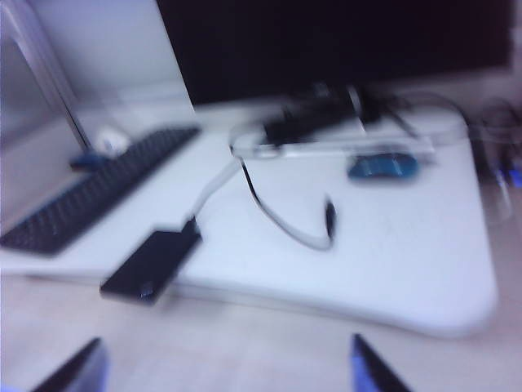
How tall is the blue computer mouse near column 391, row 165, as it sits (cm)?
3.3

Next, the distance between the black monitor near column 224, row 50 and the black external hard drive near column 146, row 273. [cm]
41.3

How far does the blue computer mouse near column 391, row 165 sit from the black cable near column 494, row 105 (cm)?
28.9

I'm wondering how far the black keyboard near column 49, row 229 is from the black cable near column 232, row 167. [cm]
31.0

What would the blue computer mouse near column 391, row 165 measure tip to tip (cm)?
8.7

